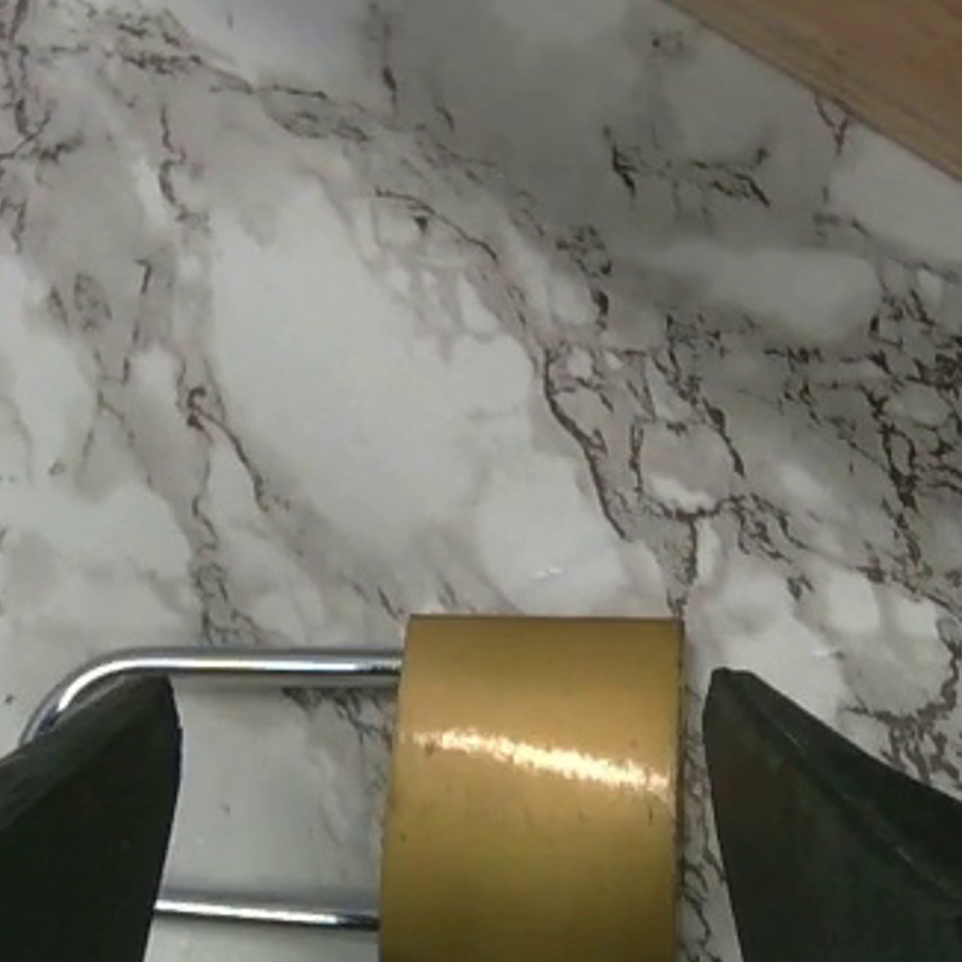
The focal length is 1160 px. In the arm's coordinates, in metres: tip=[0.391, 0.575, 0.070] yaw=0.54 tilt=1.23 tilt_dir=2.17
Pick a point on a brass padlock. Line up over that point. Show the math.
Brass padlock: pixel (532, 795)
Spot straight below the gripper: (483, 747)
Offset right in the image ≈ 0.007 m
Offset up in the image ≈ -0.008 m
Image right, in the arm's axes = (cos(yaw), sin(yaw)) = (cos(0.54), sin(0.54)) = (0.858, 0.514)
Image up, in the arm's axes = (-sin(yaw), cos(yaw)) = (-0.514, 0.858)
Move = offset right × image right + offset up × image up = 0.007 × (0.858, 0.514) + (-0.008) × (-0.514, 0.858) = (0.010, -0.003) m
New position = tip + move = (0.391, 0.575) + (0.010, -0.003) = (0.401, 0.572) m
Length of the move = √(0.010² + (-0.003)²) = 0.010 m
Lined up before the move (within 0.02 m)? 0.010 < 0.02, so yes
